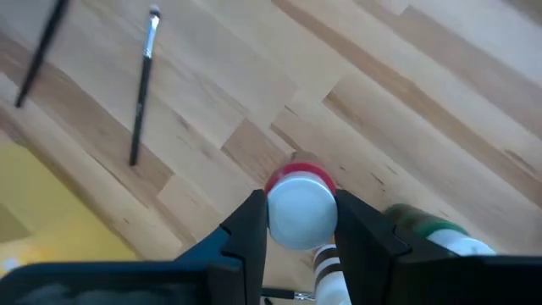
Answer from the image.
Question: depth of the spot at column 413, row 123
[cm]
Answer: Looks like 24 centimetres.

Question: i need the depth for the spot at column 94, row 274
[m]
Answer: Somewhere near 0.03 metres.

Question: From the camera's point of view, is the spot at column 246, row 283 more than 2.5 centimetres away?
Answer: Yes.

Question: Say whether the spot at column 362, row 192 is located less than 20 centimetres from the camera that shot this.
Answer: No.

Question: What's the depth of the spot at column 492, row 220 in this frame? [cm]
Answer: Estimated at 23 centimetres.

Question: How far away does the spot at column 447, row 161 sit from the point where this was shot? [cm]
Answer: Close to 23 centimetres.

